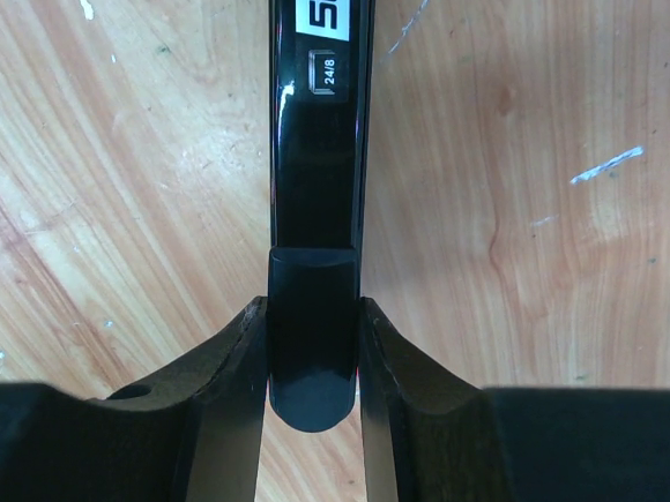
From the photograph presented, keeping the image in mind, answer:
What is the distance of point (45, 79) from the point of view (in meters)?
0.152

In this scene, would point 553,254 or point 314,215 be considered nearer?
point 314,215

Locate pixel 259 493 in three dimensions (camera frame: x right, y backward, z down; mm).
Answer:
(-44, -260, 141)

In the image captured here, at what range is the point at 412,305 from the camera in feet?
0.643

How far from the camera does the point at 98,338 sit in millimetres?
206

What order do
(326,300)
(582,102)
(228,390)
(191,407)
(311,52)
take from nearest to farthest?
1. (191,407)
2. (228,390)
3. (311,52)
4. (326,300)
5. (582,102)

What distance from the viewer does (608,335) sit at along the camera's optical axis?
0.204 m

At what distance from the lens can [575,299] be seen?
0.638ft

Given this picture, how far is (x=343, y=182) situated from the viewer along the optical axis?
0.408 feet

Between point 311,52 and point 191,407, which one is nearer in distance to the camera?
point 191,407

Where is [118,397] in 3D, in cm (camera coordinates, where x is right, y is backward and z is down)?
(-3.4, -7.0, 2.3)

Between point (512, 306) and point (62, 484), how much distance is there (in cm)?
18.6

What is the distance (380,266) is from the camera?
18.7 cm

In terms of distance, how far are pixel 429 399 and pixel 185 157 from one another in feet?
0.433

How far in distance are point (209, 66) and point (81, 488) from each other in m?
0.137

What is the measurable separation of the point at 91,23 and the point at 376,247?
0.413 feet

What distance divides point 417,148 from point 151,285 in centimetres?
12.4

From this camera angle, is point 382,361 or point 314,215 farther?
point 314,215

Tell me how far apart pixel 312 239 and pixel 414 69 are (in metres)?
0.070

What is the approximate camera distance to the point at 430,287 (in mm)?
192

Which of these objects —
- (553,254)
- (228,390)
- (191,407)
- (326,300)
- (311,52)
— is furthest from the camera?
(553,254)

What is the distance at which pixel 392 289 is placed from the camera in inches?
7.56

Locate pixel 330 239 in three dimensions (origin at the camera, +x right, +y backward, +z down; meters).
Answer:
(-0.001, -0.130, -0.003)
